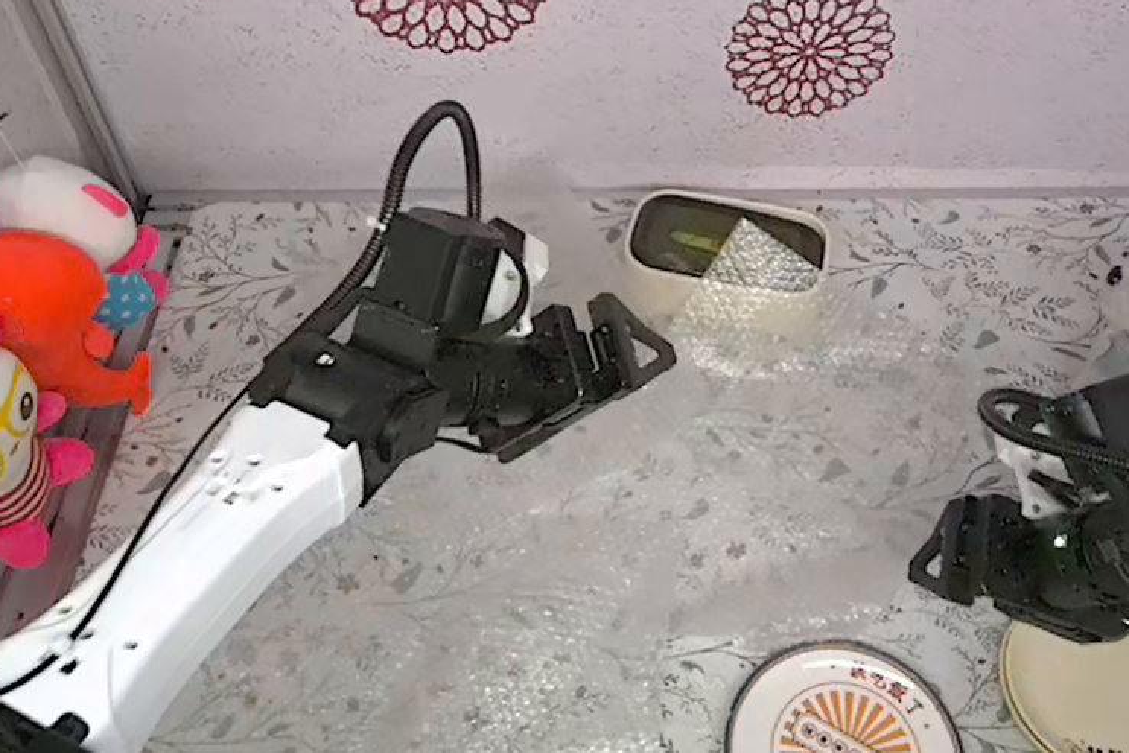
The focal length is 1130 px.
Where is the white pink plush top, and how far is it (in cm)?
(44, 193), 95.9 cm
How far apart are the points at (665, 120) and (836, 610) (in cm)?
56.0
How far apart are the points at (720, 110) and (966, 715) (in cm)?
64.4
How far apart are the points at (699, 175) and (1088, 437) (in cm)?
69.7
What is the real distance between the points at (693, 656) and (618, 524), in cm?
13.0
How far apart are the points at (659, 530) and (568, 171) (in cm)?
46.0
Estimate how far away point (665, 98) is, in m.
1.20
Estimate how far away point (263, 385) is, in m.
0.56
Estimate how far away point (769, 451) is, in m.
1.04
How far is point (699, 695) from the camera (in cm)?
89.3
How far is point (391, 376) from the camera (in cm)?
57.6
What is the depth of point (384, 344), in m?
0.62
